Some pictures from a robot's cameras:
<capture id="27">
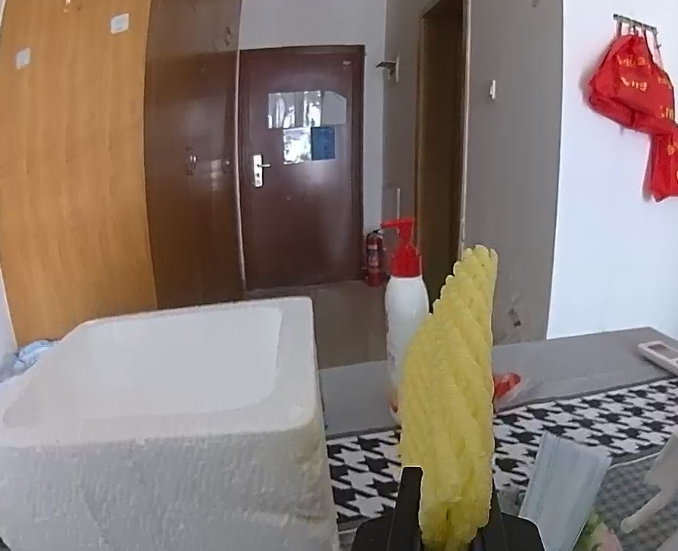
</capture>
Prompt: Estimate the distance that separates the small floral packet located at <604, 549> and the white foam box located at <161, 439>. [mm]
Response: 246 mm

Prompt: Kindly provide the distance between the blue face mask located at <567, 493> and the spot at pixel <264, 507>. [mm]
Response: 183 mm

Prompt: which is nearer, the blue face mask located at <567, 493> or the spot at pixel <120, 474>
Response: the spot at pixel <120, 474>

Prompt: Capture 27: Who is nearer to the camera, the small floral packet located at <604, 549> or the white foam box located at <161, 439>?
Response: the white foam box

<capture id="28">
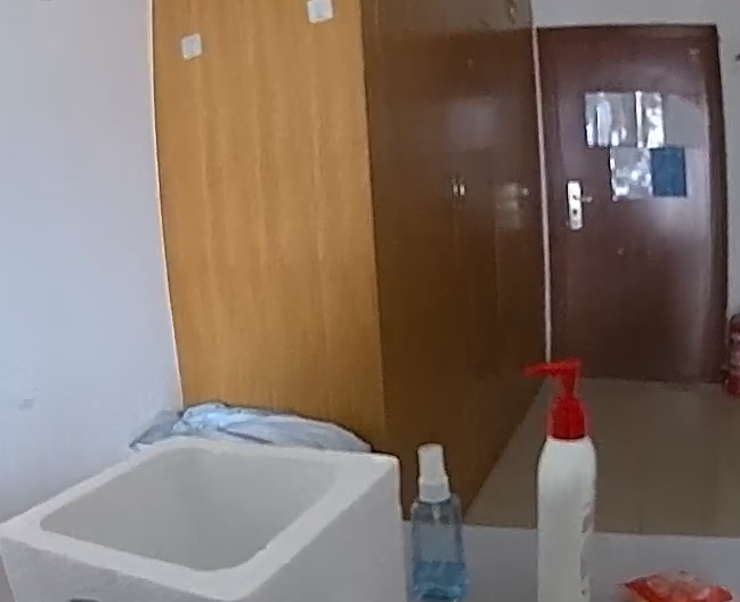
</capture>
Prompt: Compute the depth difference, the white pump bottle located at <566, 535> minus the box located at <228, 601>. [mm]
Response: 181 mm

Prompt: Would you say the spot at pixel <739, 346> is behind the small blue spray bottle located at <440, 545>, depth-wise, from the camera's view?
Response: yes

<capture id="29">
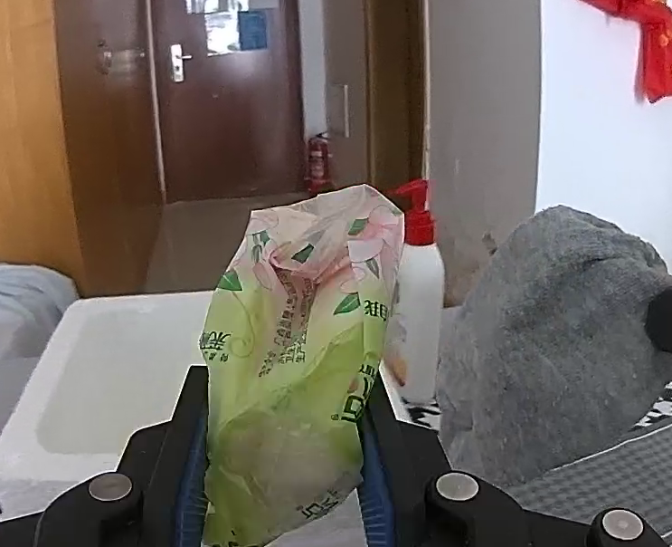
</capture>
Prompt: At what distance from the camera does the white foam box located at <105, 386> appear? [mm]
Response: 297 mm

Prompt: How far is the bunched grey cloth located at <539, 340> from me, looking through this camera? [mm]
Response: 168 mm

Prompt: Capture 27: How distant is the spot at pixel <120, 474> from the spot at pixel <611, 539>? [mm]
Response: 265 mm

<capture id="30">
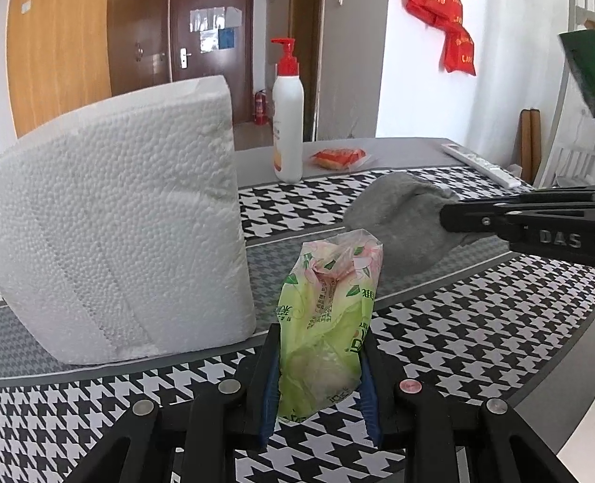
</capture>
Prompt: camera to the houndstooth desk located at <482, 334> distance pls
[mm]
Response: 206 mm

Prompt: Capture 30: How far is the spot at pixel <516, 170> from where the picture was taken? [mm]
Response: 1729 mm

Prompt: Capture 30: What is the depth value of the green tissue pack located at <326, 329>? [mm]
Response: 97 mm

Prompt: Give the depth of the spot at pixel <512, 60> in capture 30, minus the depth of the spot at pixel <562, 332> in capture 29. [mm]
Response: 1136 mm

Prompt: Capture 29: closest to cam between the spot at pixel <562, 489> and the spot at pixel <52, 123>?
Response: the spot at pixel <562, 489>

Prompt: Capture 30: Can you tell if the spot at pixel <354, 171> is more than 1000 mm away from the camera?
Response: no

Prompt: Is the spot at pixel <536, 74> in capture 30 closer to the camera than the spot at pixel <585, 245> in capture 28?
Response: yes

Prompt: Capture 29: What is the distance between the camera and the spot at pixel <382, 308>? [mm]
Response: 111 mm

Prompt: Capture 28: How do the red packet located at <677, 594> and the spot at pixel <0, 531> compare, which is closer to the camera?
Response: the spot at pixel <0, 531>

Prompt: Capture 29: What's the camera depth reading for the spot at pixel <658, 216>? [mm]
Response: 1668 mm

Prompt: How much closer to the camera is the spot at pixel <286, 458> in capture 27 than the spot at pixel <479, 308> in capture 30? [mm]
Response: 71 mm

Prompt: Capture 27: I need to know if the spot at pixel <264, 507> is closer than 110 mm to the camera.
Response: no

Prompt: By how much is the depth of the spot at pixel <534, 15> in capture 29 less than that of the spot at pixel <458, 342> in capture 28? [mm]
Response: 845 mm

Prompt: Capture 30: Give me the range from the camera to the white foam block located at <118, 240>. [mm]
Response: 153 mm

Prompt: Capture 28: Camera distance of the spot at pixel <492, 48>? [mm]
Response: 2699 mm

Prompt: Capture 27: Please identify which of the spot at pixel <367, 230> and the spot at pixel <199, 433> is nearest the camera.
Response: the spot at pixel <199, 433>

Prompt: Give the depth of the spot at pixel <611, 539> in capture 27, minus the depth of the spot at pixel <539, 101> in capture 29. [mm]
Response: -1215 mm

